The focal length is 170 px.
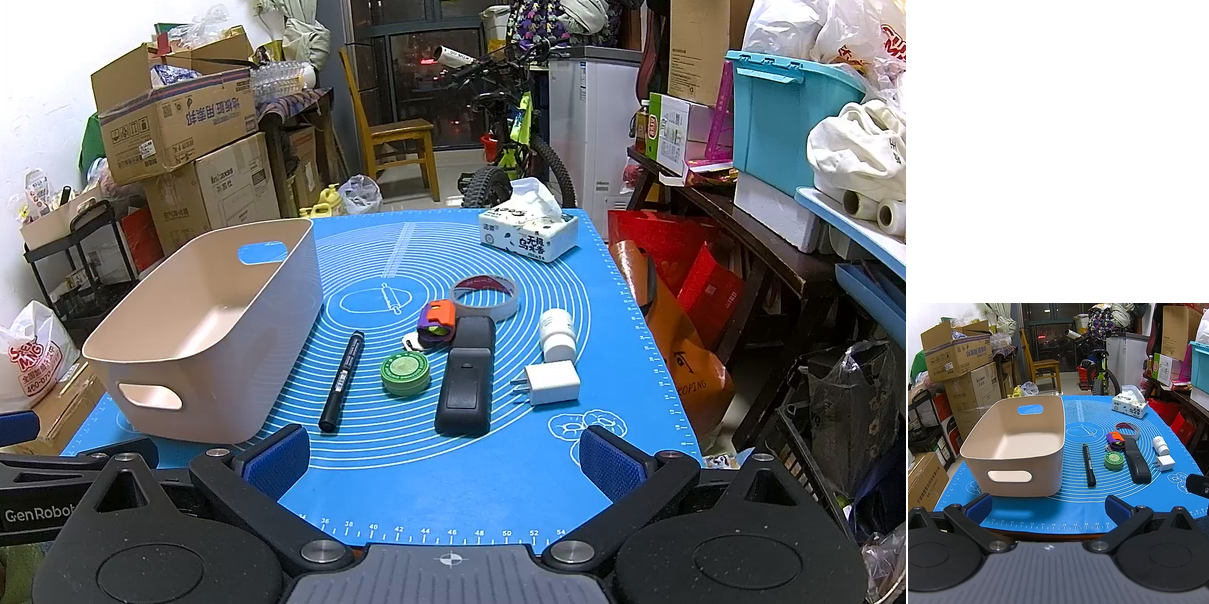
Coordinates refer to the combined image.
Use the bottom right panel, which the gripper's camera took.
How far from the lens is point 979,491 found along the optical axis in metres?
0.37

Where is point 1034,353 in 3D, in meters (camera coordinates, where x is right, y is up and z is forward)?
(-0.444, 1.971, 2.985)

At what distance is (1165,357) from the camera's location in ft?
3.08

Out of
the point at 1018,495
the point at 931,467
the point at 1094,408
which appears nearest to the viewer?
the point at 1018,495

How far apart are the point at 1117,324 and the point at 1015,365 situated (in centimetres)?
138.8

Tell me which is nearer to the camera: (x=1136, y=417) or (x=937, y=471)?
(x=1136, y=417)

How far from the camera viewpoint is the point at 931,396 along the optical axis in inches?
35.02

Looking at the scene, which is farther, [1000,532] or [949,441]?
[949,441]

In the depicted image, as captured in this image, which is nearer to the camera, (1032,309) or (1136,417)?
(1136,417)

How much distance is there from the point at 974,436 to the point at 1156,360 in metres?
1.38

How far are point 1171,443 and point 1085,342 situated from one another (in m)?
1.28

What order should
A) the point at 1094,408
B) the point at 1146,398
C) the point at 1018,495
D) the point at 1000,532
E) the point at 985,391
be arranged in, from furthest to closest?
the point at 1146,398 → the point at 985,391 → the point at 1094,408 → the point at 1018,495 → the point at 1000,532

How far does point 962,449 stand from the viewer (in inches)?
11.86

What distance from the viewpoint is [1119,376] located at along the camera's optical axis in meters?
1.64

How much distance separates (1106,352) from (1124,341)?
0.67 m

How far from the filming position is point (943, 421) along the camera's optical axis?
1054 mm

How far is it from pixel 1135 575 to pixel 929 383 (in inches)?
51.84

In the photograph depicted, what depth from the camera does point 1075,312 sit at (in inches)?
96.94

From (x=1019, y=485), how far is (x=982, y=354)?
1.14 metres

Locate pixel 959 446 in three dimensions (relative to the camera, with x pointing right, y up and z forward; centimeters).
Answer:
(-82.0, 6.0, 126.7)

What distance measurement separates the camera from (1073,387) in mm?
2484

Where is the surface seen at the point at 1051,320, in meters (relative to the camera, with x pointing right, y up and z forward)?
(-0.105, 2.541, 2.565)

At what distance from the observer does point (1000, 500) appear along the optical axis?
34.8cm
